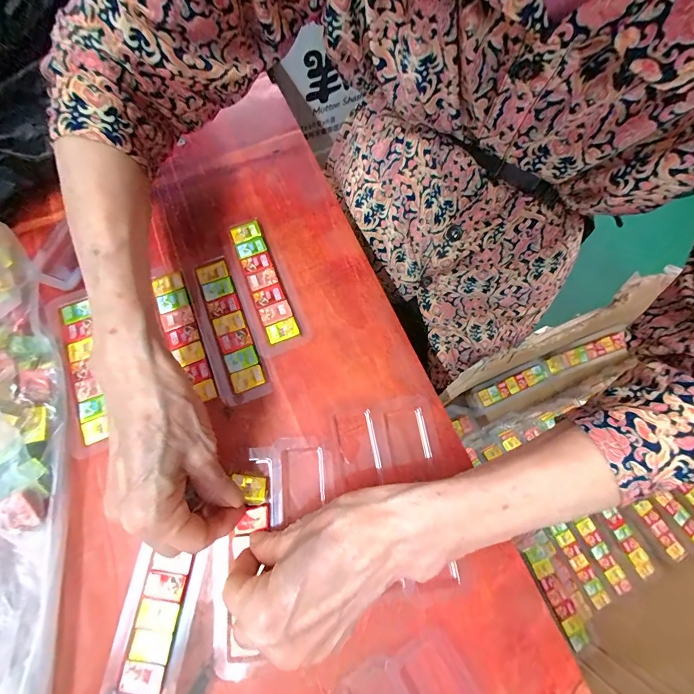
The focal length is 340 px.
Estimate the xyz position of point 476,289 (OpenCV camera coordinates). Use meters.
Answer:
(0.142, -0.063, 0.369)

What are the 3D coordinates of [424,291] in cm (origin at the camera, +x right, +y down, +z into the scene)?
(9.0, -6.4, 38.8)

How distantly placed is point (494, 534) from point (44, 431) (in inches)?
12.23

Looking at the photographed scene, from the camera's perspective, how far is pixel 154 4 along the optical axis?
190mm

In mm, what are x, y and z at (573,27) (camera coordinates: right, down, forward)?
(107, -151, 159)

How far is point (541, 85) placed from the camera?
0.651ft

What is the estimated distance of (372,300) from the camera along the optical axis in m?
0.30

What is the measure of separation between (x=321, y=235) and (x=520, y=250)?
0.20m

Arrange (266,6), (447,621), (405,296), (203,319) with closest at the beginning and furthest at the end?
(266,6) → (447,621) → (203,319) → (405,296)

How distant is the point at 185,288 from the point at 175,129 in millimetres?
139

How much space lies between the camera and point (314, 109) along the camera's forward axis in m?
0.72

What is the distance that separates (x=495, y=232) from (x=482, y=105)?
4.54 inches

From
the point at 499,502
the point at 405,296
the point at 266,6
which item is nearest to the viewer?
the point at 499,502

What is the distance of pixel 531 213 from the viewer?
0.32 meters

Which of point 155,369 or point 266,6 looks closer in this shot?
point 155,369

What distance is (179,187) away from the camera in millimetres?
330

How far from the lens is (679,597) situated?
1.574ft

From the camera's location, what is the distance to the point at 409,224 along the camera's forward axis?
13.69 inches

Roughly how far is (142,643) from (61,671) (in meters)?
0.06

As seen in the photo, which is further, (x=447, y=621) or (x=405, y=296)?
(x=405, y=296)

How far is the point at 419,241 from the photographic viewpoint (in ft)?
1.15

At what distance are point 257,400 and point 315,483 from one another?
0.259ft
